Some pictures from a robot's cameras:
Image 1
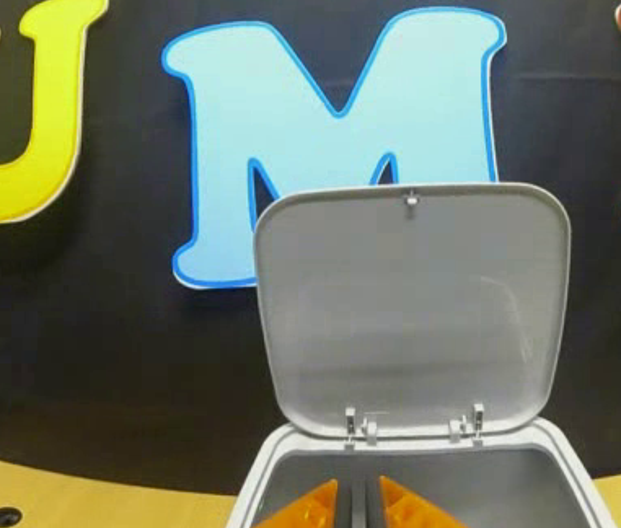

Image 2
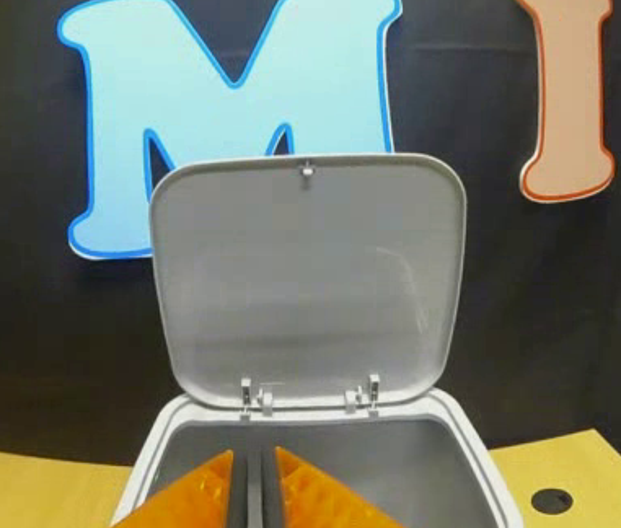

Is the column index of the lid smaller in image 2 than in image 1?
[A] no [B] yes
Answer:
[B]
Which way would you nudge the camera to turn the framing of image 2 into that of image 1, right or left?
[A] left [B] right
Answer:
[A]
